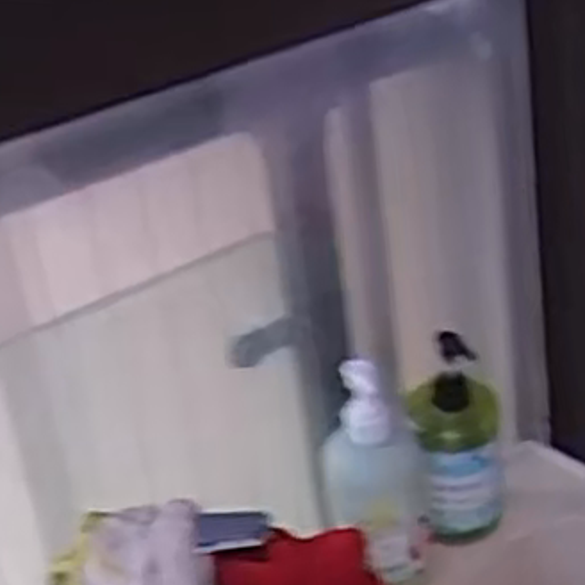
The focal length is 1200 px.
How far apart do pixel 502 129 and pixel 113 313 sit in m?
0.344

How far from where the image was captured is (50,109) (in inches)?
27.36

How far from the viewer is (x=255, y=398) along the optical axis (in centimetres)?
103.3

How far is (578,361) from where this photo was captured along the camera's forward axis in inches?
41.59

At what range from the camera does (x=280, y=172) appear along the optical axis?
0.943m

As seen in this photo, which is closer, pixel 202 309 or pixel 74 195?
pixel 74 195

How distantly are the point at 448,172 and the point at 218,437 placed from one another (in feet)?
0.975

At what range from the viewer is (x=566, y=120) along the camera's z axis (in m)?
0.968

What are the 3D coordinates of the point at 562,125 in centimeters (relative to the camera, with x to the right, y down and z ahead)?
(22.1, -13.6, 97.1)

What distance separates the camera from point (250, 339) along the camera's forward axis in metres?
1.018

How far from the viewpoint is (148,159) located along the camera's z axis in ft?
2.844

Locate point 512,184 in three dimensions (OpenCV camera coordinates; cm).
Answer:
(18.5, -9.1, 100.0)

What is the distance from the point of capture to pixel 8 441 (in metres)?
0.950

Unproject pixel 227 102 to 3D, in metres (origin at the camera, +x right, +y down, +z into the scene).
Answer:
(-0.047, -0.136, 0.859)

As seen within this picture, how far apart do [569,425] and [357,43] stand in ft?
1.351

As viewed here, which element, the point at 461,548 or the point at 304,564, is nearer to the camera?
the point at 304,564

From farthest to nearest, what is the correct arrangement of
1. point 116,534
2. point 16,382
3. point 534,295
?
point 534,295 → point 16,382 → point 116,534

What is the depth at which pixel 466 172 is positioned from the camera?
983 mm

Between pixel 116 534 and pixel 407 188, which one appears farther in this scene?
pixel 407 188

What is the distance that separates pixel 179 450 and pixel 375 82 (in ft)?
1.149

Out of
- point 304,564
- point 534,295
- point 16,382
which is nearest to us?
point 304,564

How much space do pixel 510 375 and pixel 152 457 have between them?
1.056ft

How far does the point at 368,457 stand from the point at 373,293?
20.5 centimetres
